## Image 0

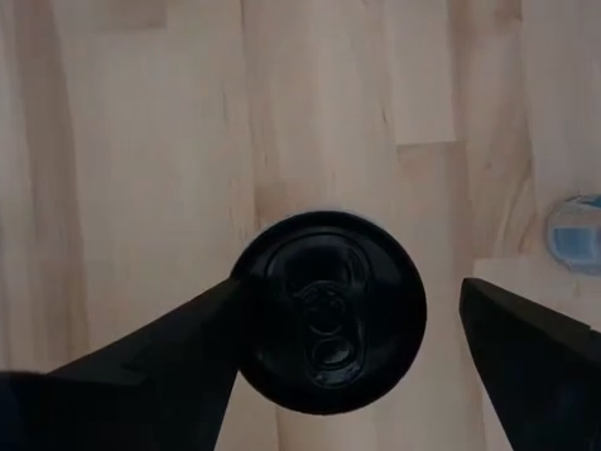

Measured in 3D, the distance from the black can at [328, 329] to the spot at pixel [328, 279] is 1.4 centimeters.
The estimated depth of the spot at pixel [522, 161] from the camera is 26.5 centimeters.
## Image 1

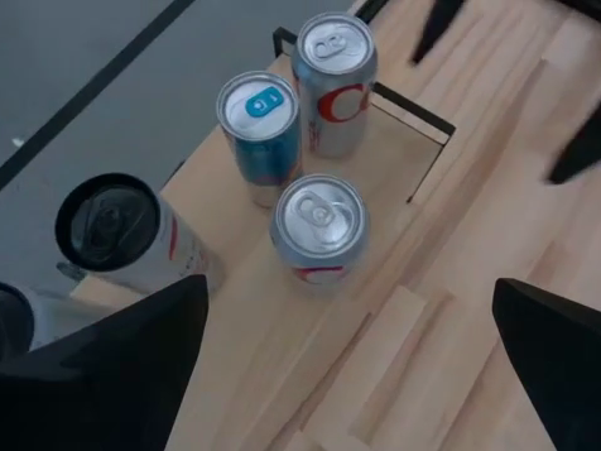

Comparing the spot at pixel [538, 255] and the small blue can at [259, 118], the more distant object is the spot at pixel [538, 255].
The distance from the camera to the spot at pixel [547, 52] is 60.2 centimeters.
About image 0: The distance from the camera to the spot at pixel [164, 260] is 26.2 centimeters.
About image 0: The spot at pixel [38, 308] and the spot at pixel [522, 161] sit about 32.5 centimeters from each other.
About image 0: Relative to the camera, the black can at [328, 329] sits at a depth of 11.1 centimeters.
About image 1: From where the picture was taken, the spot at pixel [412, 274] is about 50.5 centimeters away.
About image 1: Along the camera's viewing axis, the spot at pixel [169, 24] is 165.4 centimeters out.
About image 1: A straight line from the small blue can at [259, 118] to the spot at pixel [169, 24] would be 165.0 centimeters long.
